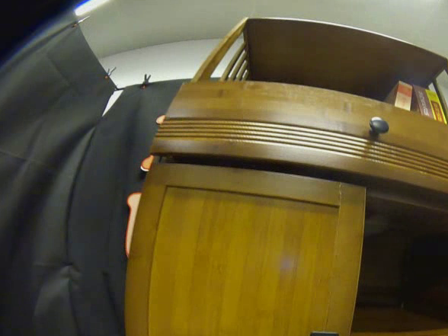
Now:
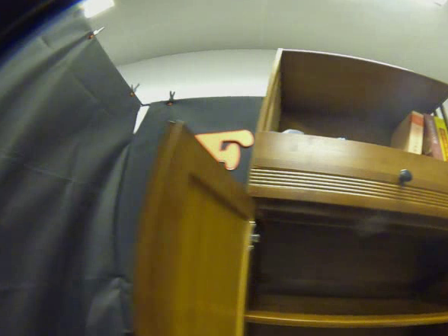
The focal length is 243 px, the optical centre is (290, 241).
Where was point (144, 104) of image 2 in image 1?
[118, 88]
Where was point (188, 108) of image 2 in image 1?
[160, 90]
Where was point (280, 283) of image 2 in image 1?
hidden
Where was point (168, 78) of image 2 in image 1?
[150, 64]
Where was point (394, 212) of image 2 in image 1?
[362, 177]
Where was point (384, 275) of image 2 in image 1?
[361, 276]
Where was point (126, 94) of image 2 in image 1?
[99, 77]
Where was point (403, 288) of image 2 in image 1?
[385, 293]
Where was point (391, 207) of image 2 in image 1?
[356, 169]
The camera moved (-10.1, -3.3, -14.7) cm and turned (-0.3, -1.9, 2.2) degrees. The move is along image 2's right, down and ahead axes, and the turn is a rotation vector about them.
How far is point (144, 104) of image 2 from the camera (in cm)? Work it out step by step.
Match in image 1: (118, 88)
Lens distortion: too large to triangulate
Estimated depth ≈ 99.1 cm
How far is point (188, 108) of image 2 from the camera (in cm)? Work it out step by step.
Match in image 1: (160, 90)
Lens distortion: too large to triangulate
Estimated depth ≈ 102.4 cm
